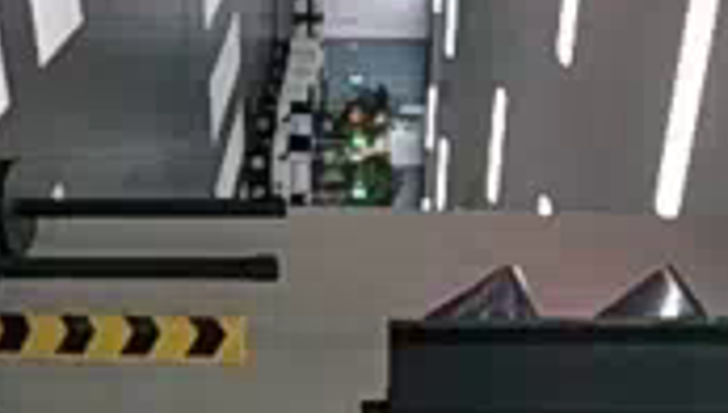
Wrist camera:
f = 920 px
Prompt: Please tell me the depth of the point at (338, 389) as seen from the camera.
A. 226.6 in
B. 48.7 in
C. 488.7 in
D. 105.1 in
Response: D

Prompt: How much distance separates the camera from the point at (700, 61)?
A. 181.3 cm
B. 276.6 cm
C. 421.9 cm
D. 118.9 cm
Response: C

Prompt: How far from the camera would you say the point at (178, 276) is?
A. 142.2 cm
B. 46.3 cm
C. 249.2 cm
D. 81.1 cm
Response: C

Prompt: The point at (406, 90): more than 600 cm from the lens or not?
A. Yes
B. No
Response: A

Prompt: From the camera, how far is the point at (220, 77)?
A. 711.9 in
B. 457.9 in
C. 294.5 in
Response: C

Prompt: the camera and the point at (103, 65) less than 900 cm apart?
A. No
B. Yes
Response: B

